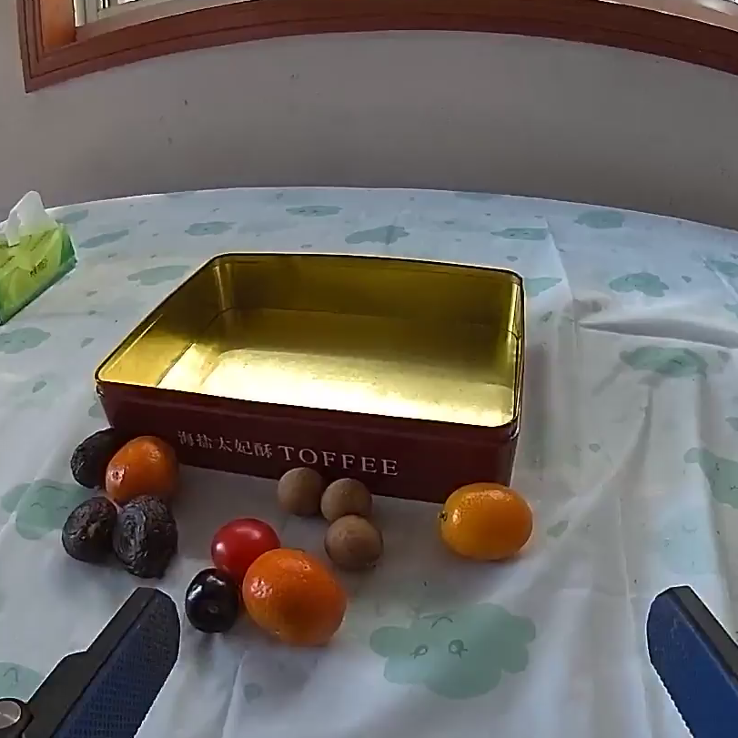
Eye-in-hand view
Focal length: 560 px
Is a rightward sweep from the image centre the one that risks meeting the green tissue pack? no
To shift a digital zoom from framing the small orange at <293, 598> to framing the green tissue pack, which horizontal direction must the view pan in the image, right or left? left
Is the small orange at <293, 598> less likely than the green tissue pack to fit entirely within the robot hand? no
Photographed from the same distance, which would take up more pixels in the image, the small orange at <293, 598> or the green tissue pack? the green tissue pack
